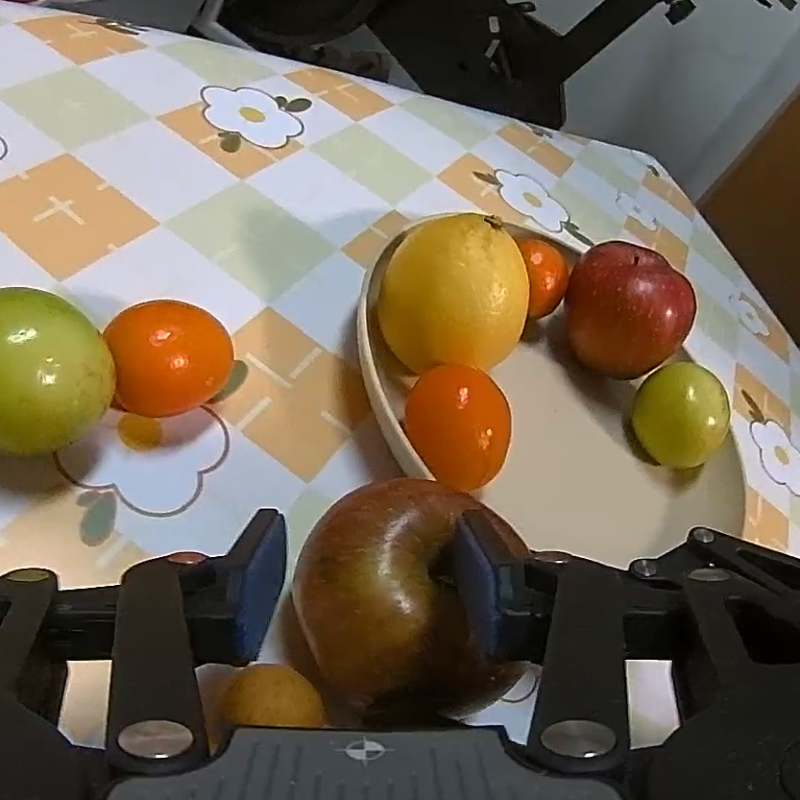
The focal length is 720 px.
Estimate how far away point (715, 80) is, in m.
1.200
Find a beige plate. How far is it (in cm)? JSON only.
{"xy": [575, 487], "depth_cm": 27.5}
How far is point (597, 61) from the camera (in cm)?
130.1
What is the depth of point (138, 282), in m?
0.247
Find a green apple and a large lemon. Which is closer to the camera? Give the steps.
Green apple: at (26, 370), depth ~ 16.3 cm
Large lemon: at (453, 296), depth ~ 24.1 cm
Depths: 16.3 < 24.1
Answer: green apple
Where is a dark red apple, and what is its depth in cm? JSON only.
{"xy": [629, 304], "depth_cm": 28.5}
